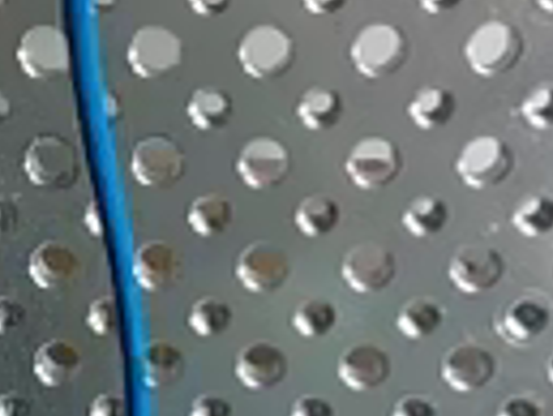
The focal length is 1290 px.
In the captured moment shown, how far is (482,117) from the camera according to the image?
0.793 feet

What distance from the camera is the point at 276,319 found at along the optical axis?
0.25 metres

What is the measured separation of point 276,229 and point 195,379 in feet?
0.11

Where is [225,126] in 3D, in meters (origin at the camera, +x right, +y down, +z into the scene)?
(-0.010, -0.015, 0.240)

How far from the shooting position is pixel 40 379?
251 millimetres

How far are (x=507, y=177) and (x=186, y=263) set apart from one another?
2.42 inches

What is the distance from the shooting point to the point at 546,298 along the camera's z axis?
0.822 feet

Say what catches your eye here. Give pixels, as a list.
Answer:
- blue cable (109, 212)

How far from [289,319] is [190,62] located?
0.05 meters

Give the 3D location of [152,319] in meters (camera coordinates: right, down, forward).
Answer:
(-0.024, 0.021, 0.248)

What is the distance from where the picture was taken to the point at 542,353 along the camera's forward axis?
253mm

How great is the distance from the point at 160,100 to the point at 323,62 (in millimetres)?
30

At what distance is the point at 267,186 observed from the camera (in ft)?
0.80

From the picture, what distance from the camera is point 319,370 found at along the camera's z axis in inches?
9.92

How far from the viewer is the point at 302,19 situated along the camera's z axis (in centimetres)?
23.6
